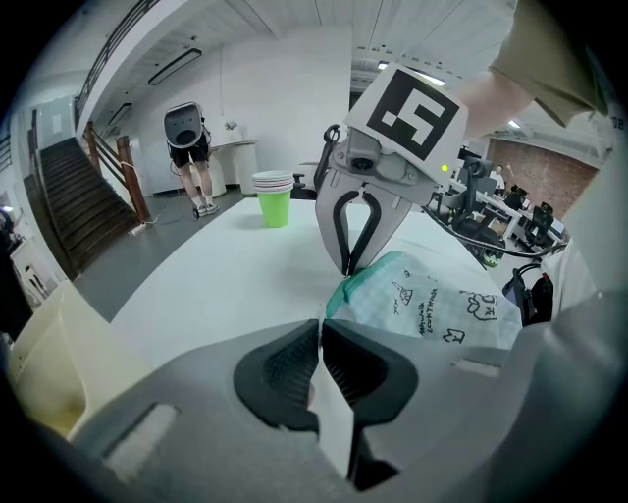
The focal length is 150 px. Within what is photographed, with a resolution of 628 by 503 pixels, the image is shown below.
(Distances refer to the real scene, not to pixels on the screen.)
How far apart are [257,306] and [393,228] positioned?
0.169 meters

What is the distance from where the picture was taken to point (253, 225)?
0.295m

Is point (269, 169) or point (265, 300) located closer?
point (265, 300)

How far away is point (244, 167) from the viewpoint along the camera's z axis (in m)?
1.775

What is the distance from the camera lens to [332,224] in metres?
0.154

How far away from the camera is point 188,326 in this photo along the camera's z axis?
119 mm

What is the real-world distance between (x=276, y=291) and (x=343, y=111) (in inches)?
92.20

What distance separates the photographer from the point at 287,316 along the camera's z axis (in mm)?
143

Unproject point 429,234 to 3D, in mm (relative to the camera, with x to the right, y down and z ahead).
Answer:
(263, -29, 293)

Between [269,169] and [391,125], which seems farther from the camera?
[269,169]

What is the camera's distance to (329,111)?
1551 millimetres

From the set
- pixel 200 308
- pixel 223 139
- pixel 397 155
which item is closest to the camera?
pixel 397 155

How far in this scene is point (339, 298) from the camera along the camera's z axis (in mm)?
143

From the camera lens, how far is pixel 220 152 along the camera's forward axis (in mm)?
1851

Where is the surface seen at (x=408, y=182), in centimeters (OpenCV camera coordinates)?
(8.6, -6.0, 11.7)

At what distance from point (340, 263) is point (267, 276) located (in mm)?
96

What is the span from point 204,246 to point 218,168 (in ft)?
8.107
